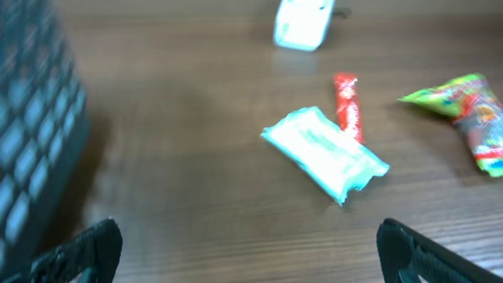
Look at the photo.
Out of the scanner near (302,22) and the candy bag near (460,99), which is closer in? the candy bag
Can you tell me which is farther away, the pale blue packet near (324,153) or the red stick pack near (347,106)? the red stick pack
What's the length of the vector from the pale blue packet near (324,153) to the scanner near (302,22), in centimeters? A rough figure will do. roughly 30 centimeters
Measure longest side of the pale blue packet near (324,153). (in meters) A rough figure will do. roughly 0.12 meters
